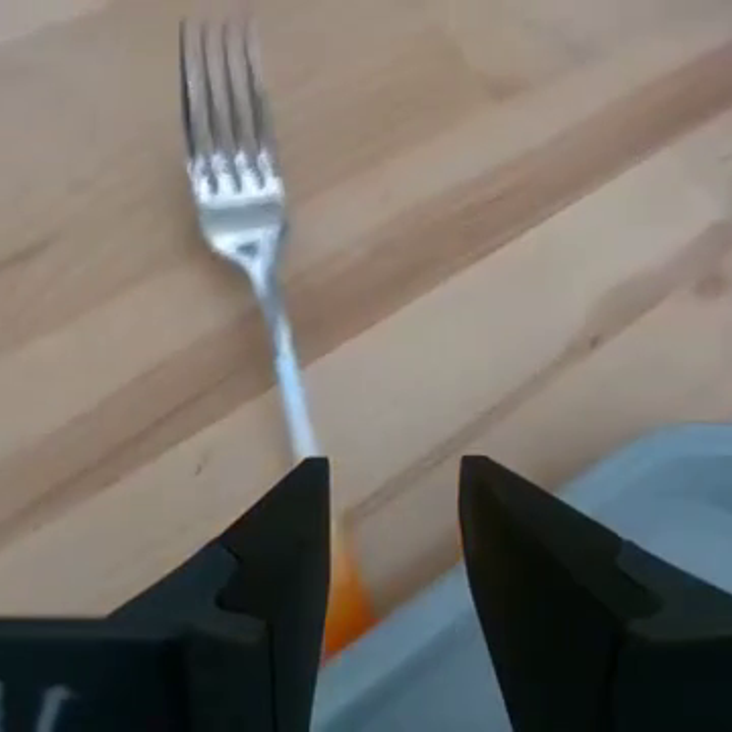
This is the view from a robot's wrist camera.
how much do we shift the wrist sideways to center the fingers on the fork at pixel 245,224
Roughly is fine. Left 4 centimeters
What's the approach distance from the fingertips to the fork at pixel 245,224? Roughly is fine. Approx. 12 centimeters
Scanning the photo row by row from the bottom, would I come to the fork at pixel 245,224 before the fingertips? No
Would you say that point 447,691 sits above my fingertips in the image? No
